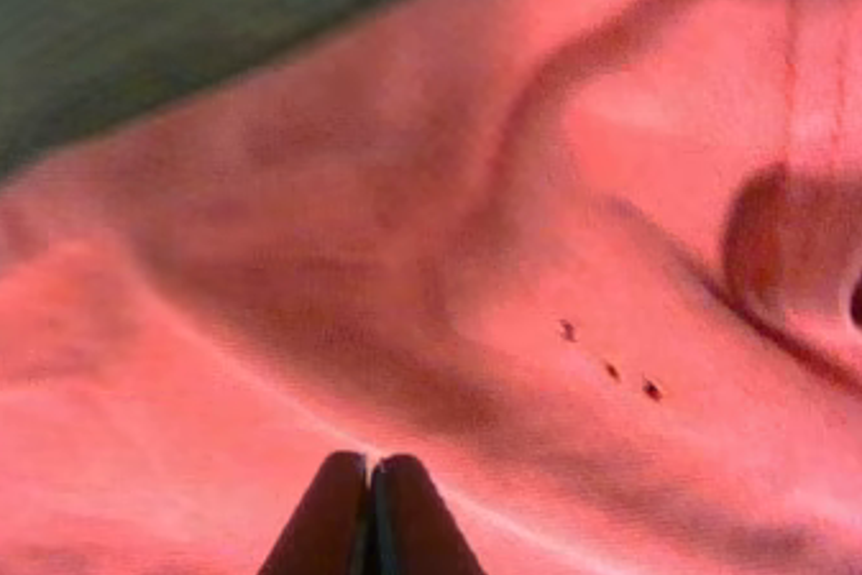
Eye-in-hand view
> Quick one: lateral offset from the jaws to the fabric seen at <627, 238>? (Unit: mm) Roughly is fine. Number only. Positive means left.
-41
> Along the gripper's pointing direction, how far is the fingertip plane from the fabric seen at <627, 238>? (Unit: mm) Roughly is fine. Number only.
47
